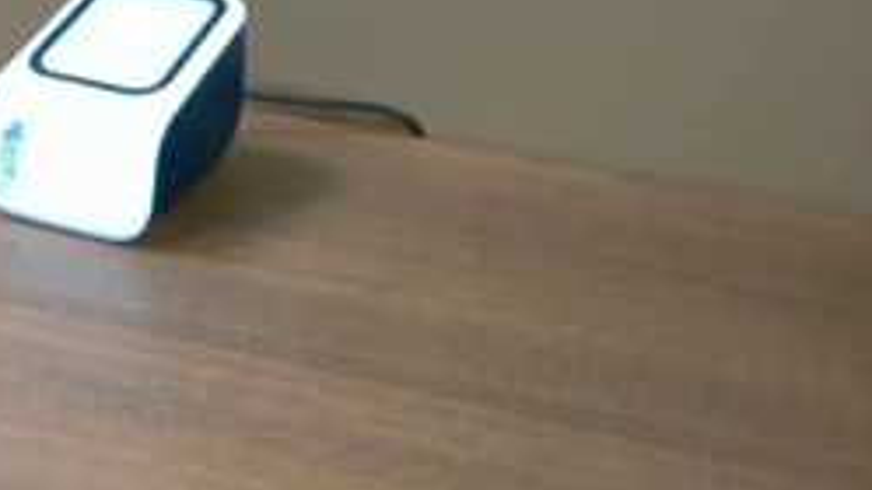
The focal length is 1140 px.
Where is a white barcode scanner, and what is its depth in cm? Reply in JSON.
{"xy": [113, 103], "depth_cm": 49.5}
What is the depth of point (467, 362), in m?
0.45
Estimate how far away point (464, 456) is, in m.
0.40
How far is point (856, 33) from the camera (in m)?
0.58
